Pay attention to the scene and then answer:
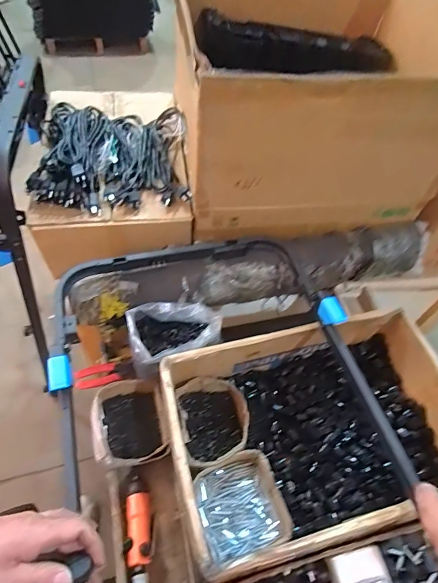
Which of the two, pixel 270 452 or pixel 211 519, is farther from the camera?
pixel 270 452

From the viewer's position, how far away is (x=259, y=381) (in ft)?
2.666

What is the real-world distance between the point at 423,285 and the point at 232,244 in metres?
0.710

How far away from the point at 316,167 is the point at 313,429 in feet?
1.746

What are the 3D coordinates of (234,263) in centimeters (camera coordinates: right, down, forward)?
(3.4, -5.8, 79.7)

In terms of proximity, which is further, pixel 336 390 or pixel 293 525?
pixel 336 390

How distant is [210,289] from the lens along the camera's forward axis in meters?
0.795

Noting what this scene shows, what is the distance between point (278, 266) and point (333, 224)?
0.663ft

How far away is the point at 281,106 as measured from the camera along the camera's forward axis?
623mm

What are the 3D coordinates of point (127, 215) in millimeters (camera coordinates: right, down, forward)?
(-198, -162, 807)

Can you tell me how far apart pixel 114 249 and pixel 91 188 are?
14.2 cm

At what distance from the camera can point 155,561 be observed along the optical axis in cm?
67.6

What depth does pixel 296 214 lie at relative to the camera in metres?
0.842

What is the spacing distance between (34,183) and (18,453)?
41.39 inches

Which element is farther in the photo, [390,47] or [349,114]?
[390,47]

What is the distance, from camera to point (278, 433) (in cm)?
75.9

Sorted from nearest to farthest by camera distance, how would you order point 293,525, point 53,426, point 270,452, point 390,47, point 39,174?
point 293,525 < point 270,452 < point 39,174 < point 390,47 < point 53,426

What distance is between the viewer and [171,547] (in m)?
0.692

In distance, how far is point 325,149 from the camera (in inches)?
28.17

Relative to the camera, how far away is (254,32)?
2.840ft

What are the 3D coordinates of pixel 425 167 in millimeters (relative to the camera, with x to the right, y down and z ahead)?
(430, -258, 778)

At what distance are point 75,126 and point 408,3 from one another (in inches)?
34.09

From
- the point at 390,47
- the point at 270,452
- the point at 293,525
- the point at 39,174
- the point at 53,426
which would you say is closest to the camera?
the point at 293,525
